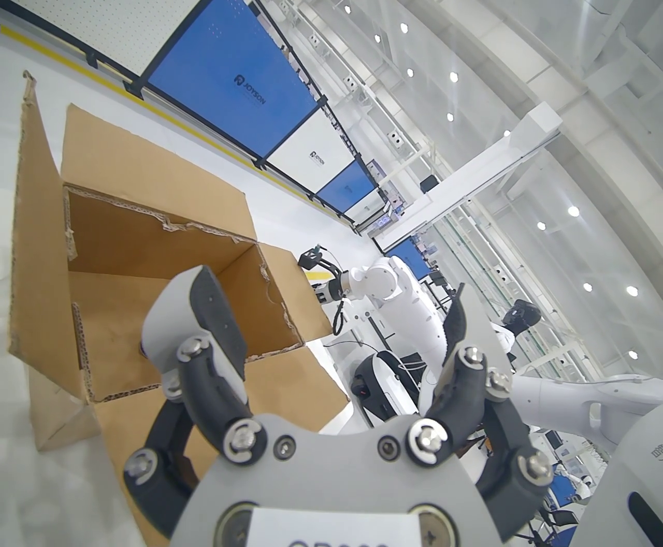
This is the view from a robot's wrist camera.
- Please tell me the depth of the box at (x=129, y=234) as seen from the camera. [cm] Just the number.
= 33.6
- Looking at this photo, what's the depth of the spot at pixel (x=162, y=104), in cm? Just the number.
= 201.8
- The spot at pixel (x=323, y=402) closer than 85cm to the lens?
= yes
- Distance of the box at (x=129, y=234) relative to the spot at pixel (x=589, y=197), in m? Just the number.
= 8.605
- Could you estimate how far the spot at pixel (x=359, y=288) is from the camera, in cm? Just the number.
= 57.4
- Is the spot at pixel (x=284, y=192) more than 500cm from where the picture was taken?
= no
